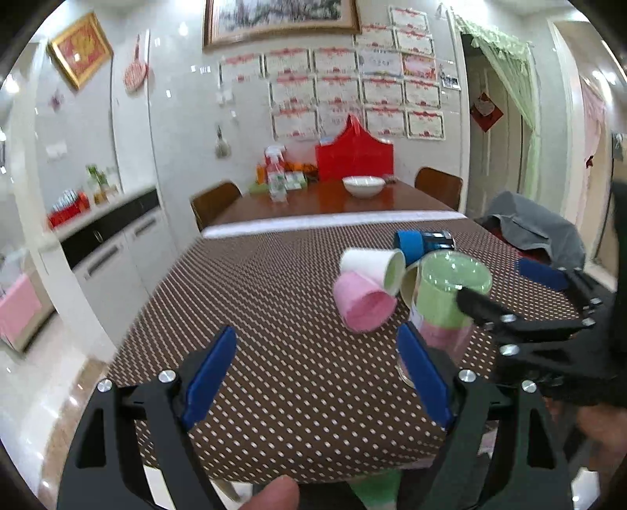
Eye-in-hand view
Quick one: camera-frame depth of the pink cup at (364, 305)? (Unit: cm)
28.7 centimetres.

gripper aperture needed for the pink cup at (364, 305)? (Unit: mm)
83 millimetres.

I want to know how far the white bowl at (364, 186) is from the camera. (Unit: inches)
33.6 inches.

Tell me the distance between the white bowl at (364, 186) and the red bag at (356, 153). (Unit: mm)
414 millimetres.

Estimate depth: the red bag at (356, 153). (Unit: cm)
115.2 centimetres.

